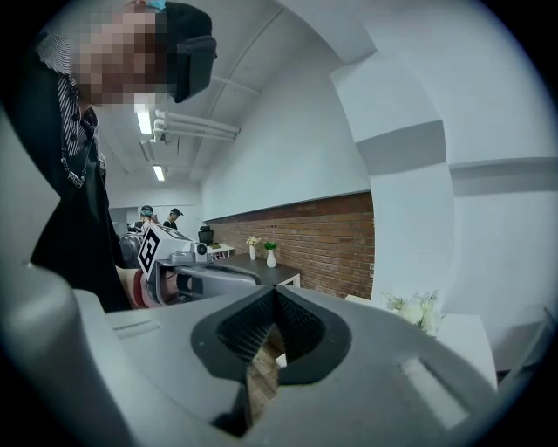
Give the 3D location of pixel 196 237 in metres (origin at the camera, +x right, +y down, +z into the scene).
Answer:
(-2.508, 0.518, 3.706)

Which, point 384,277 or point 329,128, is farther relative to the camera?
point 329,128

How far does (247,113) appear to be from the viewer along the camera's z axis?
150.0cm

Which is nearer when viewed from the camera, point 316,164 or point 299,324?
point 299,324

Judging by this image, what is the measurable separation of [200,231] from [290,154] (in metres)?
3.23

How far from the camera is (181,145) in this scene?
2135 mm

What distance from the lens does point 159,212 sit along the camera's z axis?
3.16 metres

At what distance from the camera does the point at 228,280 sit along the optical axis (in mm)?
129

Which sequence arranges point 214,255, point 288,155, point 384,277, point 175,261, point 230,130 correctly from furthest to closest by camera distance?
point 214,255 > point 230,130 > point 288,155 > point 384,277 > point 175,261

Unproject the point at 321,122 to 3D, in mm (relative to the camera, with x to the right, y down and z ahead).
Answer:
(302, -681, 766)

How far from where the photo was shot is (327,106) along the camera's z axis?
27.97 inches

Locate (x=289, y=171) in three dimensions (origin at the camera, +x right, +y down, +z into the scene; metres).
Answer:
(0.099, -0.399, 1.021)

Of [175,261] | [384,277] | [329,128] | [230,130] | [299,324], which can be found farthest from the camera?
[230,130]

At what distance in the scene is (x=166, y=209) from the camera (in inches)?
129.70

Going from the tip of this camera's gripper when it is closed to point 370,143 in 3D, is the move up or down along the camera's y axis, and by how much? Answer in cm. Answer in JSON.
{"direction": "up", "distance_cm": 36.6}

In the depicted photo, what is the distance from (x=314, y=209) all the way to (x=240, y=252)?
152.3 cm

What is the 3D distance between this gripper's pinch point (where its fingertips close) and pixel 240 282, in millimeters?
42

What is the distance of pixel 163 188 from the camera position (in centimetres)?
322.7

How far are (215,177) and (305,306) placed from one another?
2851mm

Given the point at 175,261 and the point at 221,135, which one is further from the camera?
the point at 221,135

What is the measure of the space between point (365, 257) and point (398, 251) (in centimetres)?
28.8

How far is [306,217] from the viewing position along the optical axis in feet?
3.51

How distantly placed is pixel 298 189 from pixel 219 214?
1873mm

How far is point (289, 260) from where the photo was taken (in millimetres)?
1239

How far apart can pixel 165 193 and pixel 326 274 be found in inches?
182.03

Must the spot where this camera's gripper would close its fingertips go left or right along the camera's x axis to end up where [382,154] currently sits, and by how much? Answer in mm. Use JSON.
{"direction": "right", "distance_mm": 440}

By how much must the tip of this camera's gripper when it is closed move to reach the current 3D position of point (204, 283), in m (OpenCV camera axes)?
(-0.074, 0.015, 0.021)
